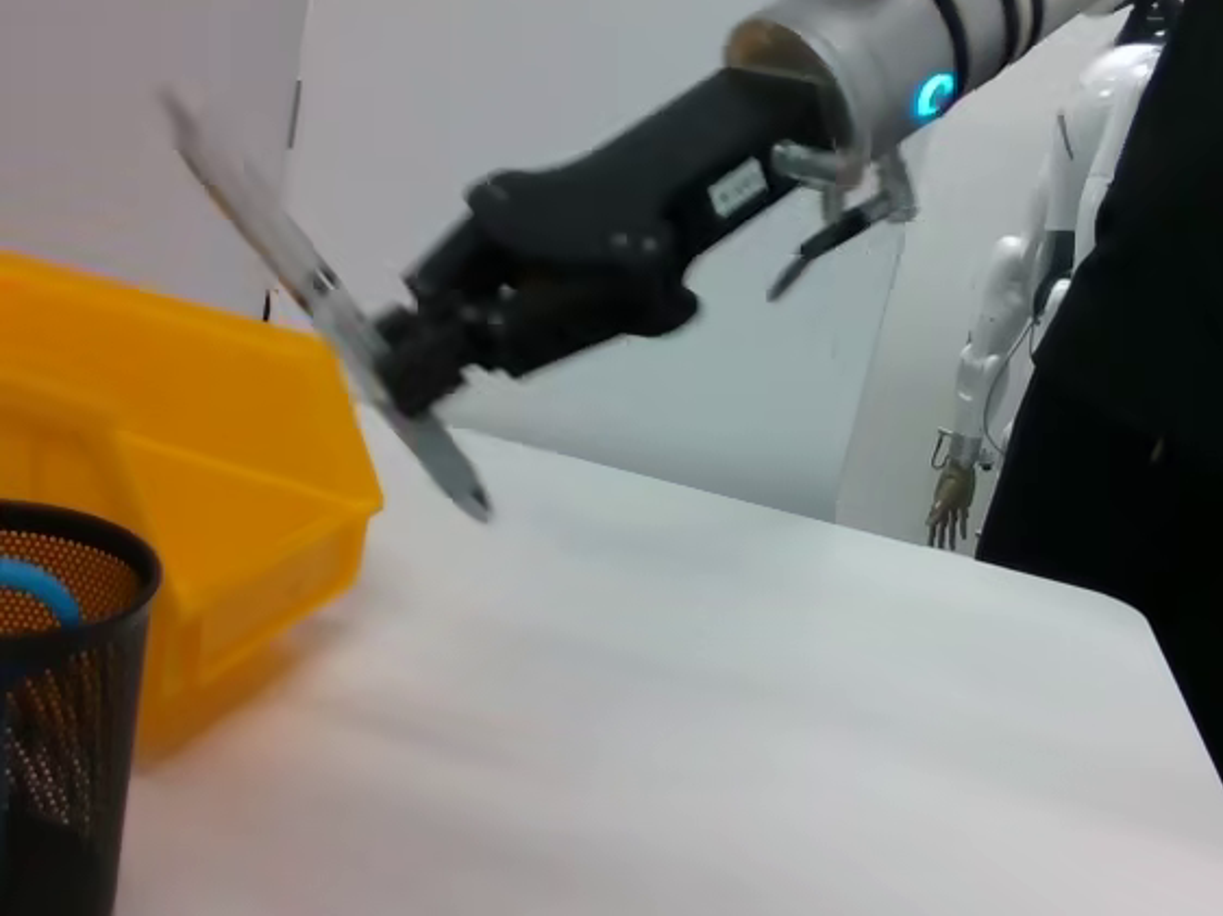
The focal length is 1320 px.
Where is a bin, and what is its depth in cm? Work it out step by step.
Position in the image: (207, 468)
Edge pixels: (84, 272), (291, 657)
Size in the image = √((291 - 84)² + (657 - 272)²) = 437 px
Actual size ≈ 17.8 cm
Depth = focal length · actual size / size in the image = 1320 · 17.8 / 437 = 53.8 cm
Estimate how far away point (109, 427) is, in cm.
41.1
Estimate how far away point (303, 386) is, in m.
0.53
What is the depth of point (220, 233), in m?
0.80
